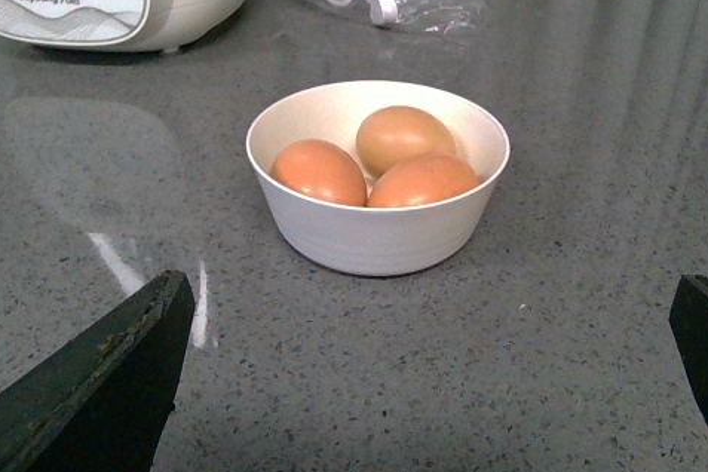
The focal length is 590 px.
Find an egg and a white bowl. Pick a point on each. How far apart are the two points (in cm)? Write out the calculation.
Egg: at (315, 168), depth ≈ 25.5 cm
White bowl: at (351, 239), depth ≈ 23.5 cm
Gap in the image plane ≈ 3.2 cm
Depth gap = 25.5 − 23.5 = 2.0 cm
Distance = √(gap in the image plane² + depth gap²) = √(3.2² + 2.0²) = 3.8 cm
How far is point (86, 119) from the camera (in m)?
0.38
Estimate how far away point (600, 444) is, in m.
0.19
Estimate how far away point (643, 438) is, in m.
0.19
